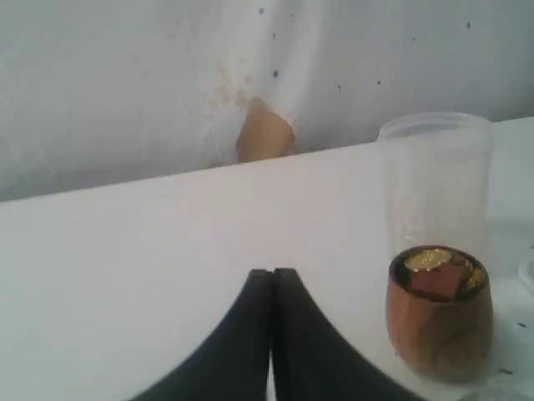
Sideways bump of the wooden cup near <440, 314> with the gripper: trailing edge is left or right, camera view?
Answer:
left
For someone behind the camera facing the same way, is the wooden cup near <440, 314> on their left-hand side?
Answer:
no
